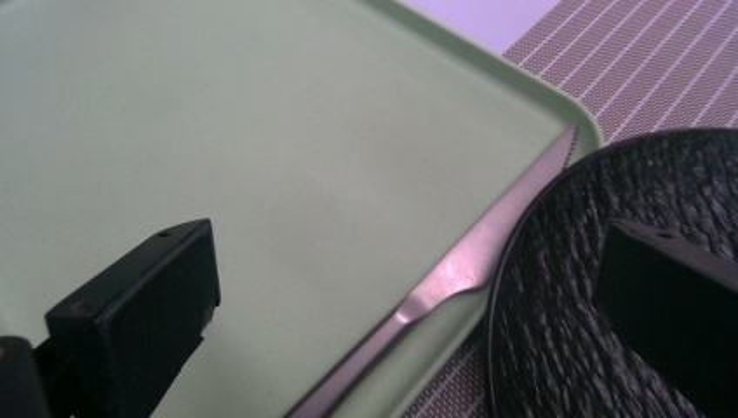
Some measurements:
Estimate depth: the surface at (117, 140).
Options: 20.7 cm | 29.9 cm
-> 20.7 cm
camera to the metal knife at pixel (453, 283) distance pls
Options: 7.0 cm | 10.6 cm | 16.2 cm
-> 16.2 cm
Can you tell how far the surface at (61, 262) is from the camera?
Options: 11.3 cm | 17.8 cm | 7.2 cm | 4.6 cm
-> 17.8 cm
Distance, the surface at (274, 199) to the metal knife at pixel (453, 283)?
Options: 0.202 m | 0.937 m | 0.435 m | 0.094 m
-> 0.094 m
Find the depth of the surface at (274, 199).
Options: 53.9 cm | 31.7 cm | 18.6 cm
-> 18.6 cm
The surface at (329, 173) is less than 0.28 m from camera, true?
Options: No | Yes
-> Yes
